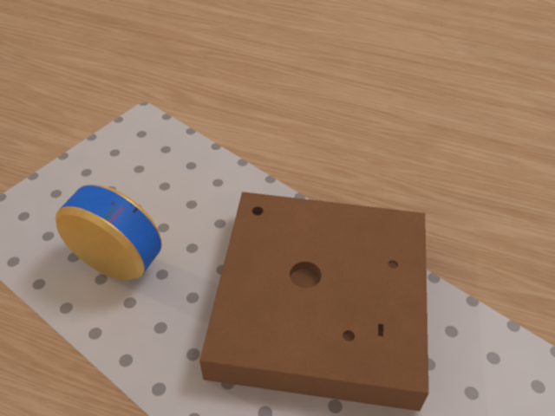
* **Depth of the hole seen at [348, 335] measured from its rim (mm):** 5
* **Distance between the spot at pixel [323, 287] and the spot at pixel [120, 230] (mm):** 164
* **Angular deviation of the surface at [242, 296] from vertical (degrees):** 90
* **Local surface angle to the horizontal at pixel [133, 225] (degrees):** 47
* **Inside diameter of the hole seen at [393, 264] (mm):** 8
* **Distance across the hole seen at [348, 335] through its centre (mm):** 9
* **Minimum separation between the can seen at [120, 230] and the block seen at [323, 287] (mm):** 54
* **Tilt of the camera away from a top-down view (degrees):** 40
